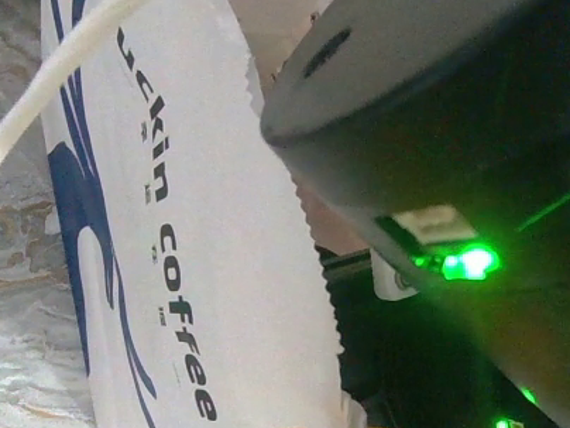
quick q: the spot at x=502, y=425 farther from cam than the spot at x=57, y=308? No
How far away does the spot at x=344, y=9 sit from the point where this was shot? 7.4 centimeters
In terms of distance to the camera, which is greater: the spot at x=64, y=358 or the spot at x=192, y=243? The spot at x=64, y=358
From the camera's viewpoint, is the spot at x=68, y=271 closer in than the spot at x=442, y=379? No
